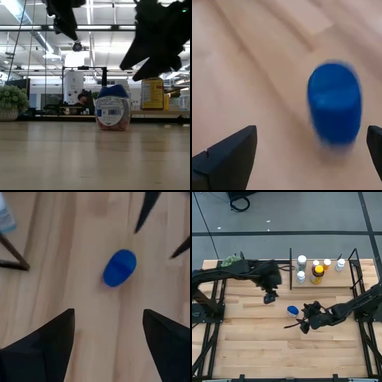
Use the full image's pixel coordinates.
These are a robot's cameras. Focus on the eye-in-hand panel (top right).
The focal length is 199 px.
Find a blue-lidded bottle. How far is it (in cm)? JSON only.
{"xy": [333, 110], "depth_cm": 13.7}
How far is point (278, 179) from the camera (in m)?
0.20
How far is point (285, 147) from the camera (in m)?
0.22
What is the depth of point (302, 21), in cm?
32.2
